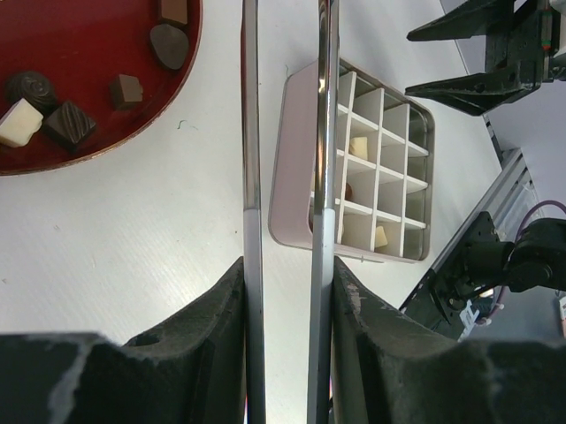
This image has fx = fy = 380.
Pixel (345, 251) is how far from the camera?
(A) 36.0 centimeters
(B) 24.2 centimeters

A

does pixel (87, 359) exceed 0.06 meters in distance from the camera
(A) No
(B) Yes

A

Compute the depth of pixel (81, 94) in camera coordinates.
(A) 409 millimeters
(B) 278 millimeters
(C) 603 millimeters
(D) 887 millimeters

B

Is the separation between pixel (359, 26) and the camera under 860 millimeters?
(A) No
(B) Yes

B

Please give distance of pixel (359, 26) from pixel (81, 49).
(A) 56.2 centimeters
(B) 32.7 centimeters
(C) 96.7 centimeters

B

